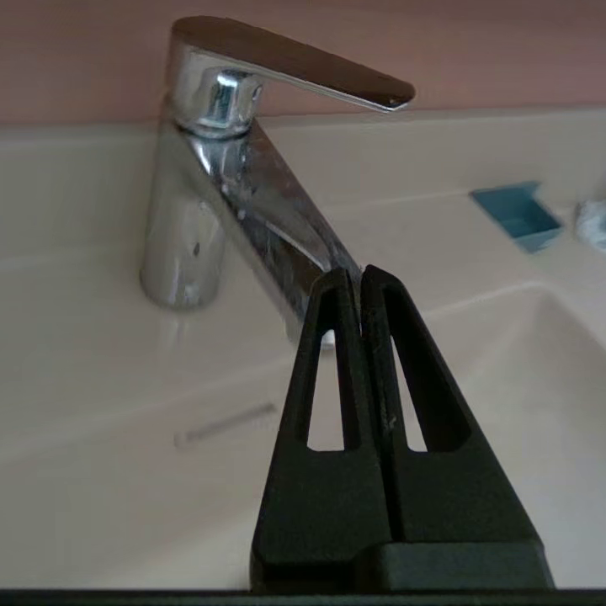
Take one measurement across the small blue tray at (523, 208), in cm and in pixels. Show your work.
True span ≈ 7.3 cm
Edges: (502, 187), (553, 238)
Span in pixels = √((553 - 502)² + (238 - 187)²) = 72 px
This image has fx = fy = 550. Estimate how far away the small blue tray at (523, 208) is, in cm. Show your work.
Distance = focal length · true span / span in pixels = 550 · 7.3 / 72 = 55.8 cm
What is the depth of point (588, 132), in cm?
56.3
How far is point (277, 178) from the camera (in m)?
0.255
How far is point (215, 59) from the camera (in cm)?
21.7
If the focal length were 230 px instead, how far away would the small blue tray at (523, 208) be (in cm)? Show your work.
Distance = focal length · true span / span in pixels = 230 · 7.3 / 72 = 23.3 cm
